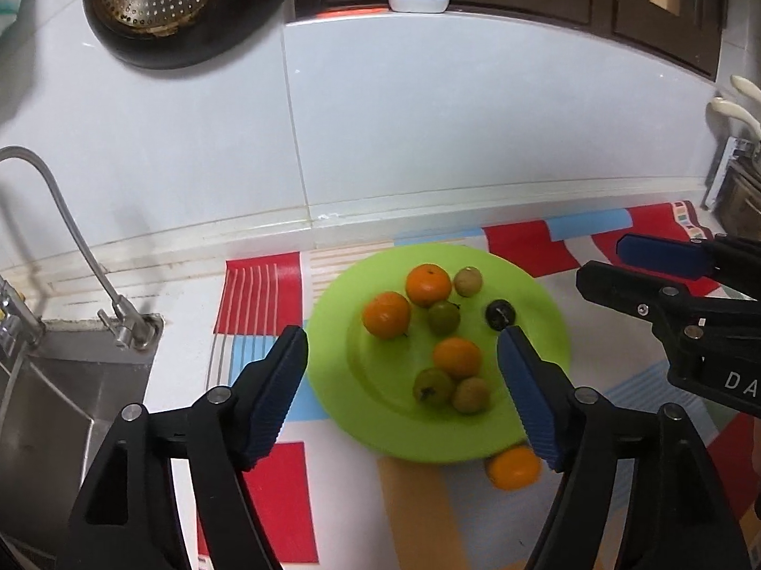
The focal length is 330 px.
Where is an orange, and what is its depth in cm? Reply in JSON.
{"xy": [386, 315], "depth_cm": 25.0}
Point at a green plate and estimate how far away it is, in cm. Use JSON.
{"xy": [359, 376], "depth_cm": 23.4}
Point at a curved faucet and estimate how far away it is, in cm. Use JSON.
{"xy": [134, 330], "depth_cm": 25.5}
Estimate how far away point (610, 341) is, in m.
0.26
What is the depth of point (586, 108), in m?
0.31
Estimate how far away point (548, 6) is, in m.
0.29
